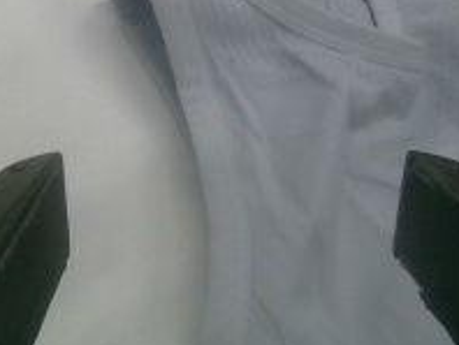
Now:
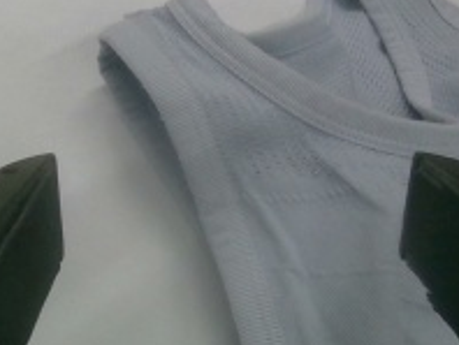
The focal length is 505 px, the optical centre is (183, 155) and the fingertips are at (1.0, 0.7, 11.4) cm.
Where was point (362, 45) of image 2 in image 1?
out of view
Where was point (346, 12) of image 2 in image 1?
out of view
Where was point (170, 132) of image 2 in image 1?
[156, 13]
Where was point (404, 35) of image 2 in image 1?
out of view
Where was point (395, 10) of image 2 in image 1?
out of view
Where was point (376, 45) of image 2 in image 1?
out of view
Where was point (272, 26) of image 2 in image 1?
out of view
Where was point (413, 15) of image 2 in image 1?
out of view
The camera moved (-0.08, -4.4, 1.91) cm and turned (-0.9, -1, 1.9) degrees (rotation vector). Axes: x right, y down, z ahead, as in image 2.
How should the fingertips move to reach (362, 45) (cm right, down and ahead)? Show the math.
Match in image 1: out of view, so can't triangulate
Depth ≈ 26.5 cm
Right of the camera = (x - centre x) * depth / focal length = (362 - 183) * 26.5 / 505 = 9.4 cm
Down from the camera = (y - centre y) * depth / focal length = (45 - 155) * 26.5 / 505 = -5.8 cm
From the fingertips = (right, down, depth) - fingertips = (9.4, -5.8, 26.5) - (1.0, 0.7, 11.4) = (8.4, -6.5, 15.1) cm
Between the fingers? no
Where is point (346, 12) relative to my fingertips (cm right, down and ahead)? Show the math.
Match in image 1: out of view, so can't triangulate
Depth ≈ 27.7 cm
Right of the camera = (x - centre x) * depth / focal length = (346 - 183) * 27.7 / 505 = 8.9 cm
Down from the camera = (y - centre y) * depth / focal length = (12 - 155) * 27.7 / 505 = -7.8 cm
From the fingertips = (right, down, depth) - fingertips = (8.9, -7.8, 27.7) - (1.0, 0.7, 11.4) = (7.9, -8.5, 16.3) cm
Between the fingers? no
